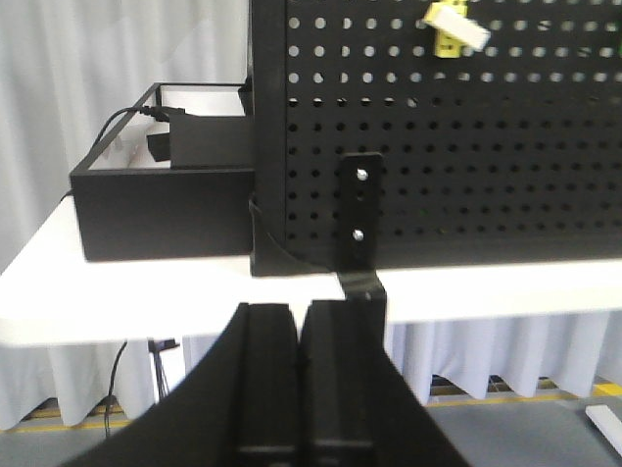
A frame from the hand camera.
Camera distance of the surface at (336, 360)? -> 3.5 inches
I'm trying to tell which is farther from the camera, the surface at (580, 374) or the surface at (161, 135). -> The surface at (580, 374)
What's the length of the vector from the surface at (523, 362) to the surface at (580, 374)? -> 7.2 inches
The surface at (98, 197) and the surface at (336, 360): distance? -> 12.2 inches
